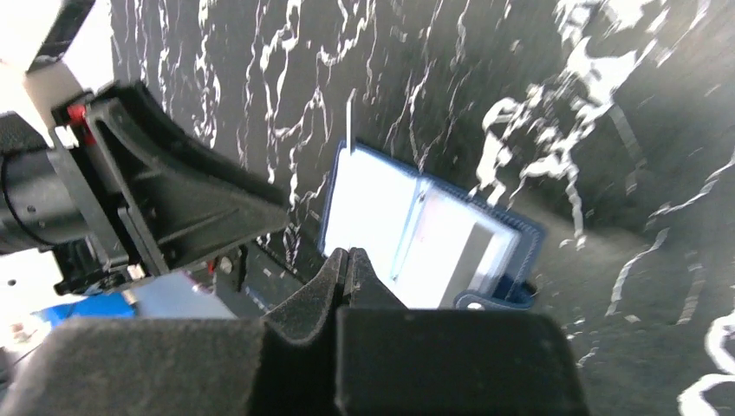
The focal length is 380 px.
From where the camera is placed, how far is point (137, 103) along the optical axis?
0.218m

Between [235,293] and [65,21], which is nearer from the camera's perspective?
[65,21]

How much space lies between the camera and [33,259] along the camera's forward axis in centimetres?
35.2

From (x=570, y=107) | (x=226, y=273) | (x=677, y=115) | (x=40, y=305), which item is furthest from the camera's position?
(x=226, y=273)

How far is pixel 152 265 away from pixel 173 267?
12 mm

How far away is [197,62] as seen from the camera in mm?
397

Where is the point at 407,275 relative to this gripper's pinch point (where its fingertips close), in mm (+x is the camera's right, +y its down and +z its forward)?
(36, 27, 117)

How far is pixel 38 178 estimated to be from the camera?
19.3 centimetres

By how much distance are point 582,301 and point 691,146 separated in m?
0.093

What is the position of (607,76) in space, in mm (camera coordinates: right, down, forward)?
(113, -64, 176)

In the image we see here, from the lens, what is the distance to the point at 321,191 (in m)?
0.321

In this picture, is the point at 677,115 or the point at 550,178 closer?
the point at 677,115

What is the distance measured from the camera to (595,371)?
0.693 feet

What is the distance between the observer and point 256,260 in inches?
16.71

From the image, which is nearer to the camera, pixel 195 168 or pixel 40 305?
pixel 195 168

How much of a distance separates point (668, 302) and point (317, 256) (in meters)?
0.253

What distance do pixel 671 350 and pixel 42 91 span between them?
1.082 ft

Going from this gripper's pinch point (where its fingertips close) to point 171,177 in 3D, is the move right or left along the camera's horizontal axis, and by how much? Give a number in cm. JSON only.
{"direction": "left", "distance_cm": 10.2}

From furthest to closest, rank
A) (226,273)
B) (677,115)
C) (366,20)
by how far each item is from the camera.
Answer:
(226,273) > (366,20) > (677,115)

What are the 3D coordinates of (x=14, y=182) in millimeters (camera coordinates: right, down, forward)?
(-183, -15, 192)

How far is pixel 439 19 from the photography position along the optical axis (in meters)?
0.221

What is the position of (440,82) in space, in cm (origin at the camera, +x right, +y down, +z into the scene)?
(4.4, -7.9, 22.9)

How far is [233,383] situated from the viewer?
0.030 metres

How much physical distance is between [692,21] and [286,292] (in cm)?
37.0

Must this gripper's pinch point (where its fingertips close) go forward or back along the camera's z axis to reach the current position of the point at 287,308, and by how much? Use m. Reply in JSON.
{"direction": "back", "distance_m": 0.064}

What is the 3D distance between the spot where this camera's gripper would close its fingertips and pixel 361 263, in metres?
0.028

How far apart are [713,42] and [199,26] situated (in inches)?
15.93
